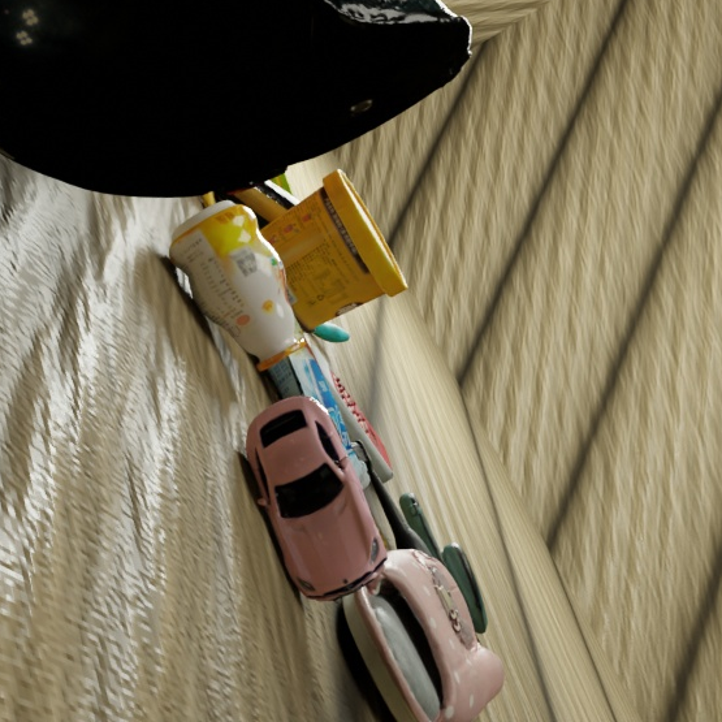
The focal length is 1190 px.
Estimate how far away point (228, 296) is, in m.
0.745
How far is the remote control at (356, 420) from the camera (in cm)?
104.0
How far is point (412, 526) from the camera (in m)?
0.930
